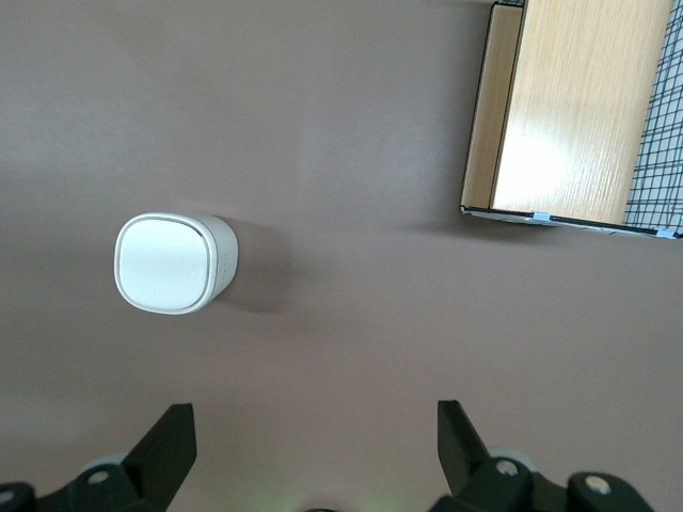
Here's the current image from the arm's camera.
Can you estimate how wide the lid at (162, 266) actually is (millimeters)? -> 126 millimeters
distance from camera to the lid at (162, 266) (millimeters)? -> 526 millimeters
